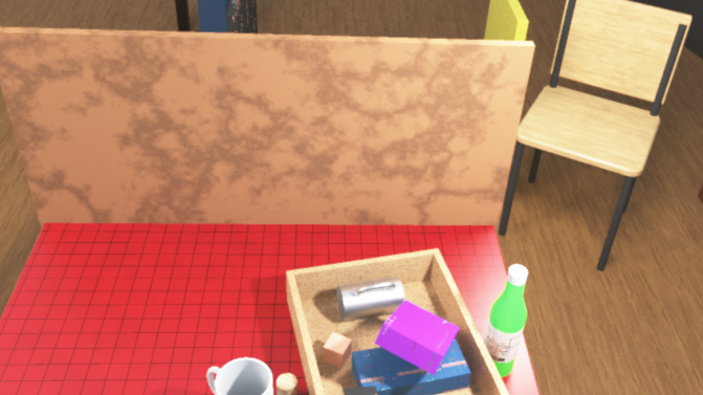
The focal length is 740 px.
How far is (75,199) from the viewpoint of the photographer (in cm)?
155.3

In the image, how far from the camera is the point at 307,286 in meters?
1.415

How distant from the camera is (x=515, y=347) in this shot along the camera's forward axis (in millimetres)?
1271

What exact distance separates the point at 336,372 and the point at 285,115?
0.492 metres

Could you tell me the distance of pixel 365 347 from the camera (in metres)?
1.351

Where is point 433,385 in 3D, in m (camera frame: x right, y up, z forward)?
(0.138, -0.315, 1.255)

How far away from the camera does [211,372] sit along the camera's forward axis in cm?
120.1

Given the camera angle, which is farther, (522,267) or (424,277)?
(424,277)

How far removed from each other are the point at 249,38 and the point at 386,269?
0.505 meters

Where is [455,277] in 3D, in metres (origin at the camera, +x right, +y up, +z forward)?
(0.210, -0.161, 1.501)

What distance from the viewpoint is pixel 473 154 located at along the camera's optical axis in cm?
150.7

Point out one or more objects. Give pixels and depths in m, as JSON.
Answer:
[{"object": "mug", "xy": [243, 388], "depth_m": 1.235}, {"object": "cylinder", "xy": [286, 389], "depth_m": 1.228}, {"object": "box", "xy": [407, 376], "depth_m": 1.251}]

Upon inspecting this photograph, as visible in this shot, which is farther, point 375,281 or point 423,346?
point 375,281

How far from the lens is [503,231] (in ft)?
9.164

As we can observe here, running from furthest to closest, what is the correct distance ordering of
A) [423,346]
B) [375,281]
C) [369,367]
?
[375,281]
[369,367]
[423,346]

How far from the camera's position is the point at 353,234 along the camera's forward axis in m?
1.593

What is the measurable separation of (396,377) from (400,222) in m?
0.444

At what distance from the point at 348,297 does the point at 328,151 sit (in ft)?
1.007
